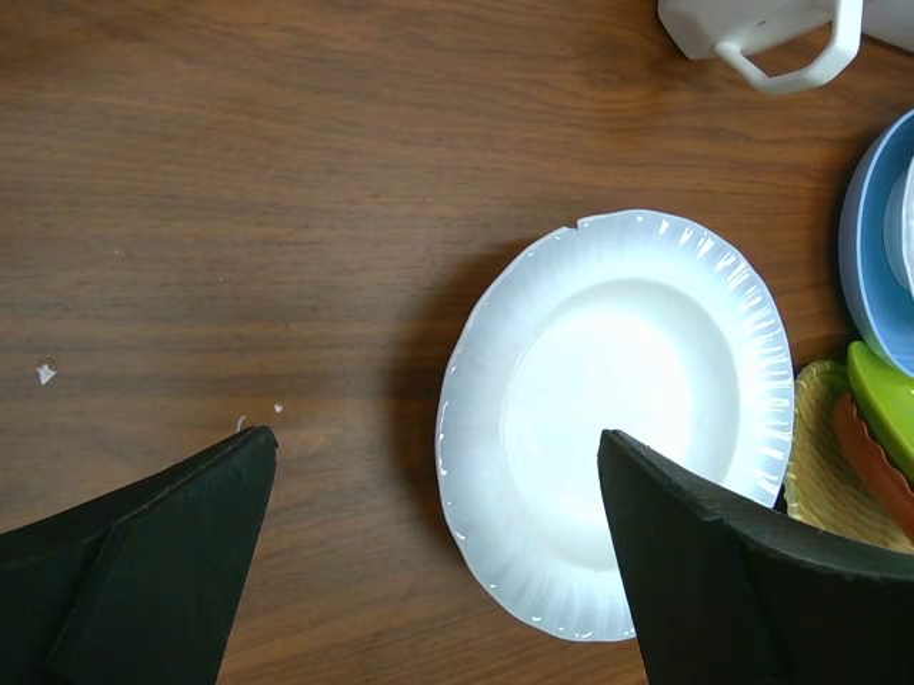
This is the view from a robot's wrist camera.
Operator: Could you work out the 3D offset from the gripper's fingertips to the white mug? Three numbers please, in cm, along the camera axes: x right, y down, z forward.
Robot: 14.3, -18.7, 13.4
